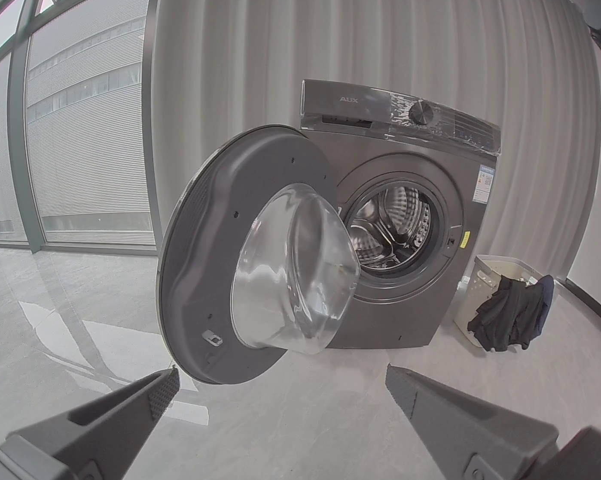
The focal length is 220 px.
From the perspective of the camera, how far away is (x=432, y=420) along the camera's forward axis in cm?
5.9

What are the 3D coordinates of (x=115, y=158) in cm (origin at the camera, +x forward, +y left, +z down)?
(107.7, 112.8, -53.9)

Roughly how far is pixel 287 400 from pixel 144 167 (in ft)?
4.567

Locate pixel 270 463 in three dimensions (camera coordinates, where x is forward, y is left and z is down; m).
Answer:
(0.387, 0.060, 0.545)

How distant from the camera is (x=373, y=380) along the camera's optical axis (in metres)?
0.655

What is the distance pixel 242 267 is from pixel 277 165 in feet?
0.449

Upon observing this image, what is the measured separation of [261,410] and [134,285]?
960 mm

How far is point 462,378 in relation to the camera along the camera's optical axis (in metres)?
0.651

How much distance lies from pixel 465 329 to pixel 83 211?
2.454 meters

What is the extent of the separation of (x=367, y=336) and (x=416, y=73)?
1.182m

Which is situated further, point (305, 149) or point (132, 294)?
point (132, 294)

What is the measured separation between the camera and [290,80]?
862 millimetres

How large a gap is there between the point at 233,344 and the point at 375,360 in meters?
0.659

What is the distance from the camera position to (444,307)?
71.3 centimetres

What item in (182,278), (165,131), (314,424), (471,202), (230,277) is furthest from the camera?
(165,131)

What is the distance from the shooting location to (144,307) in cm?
86.3

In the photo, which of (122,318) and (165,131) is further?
(165,131)

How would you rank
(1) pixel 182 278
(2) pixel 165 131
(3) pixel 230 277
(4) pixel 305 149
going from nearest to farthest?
(1) pixel 182 278
(3) pixel 230 277
(4) pixel 305 149
(2) pixel 165 131

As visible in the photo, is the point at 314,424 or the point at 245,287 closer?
the point at 245,287

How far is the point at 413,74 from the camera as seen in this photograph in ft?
2.841

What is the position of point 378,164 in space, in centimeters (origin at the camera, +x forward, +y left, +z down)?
(54.4, -19.8, -19.0)

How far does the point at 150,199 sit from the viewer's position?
1096 mm

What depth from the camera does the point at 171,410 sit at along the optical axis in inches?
18.41
